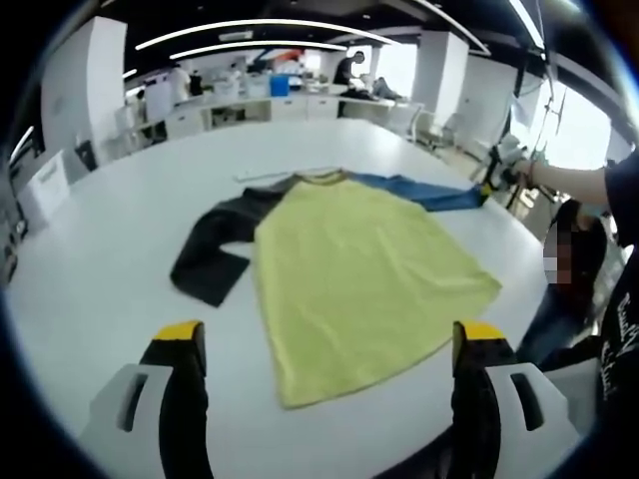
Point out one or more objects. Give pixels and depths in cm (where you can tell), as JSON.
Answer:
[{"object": "dark sleeve", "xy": [215, 254], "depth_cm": 28.2}, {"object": "garment", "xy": [359, 279], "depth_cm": 27.8}, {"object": "white table", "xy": [100, 268]}]

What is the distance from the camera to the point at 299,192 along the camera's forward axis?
0.417m

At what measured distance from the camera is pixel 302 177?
465mm

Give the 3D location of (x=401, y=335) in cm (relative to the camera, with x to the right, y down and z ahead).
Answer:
(8.8, 11.9, 21.9)

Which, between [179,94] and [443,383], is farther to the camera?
[179,94]

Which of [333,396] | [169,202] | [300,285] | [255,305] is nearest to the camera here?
[333,396]

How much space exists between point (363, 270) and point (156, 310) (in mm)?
297

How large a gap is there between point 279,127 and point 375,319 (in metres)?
0.874

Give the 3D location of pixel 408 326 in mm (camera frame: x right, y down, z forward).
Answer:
(100, 113, 228)

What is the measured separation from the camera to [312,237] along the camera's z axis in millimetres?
331

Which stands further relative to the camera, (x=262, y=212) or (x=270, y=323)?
(x=262, y=212)

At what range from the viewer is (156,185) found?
16.86 inches

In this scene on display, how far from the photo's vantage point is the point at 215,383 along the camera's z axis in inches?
6.11

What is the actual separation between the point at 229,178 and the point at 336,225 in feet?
0.978

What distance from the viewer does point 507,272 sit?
303 mm

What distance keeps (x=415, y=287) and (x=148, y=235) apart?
470mm

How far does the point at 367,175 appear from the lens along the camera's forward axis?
1.694ft

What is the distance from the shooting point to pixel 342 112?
279.8 cm
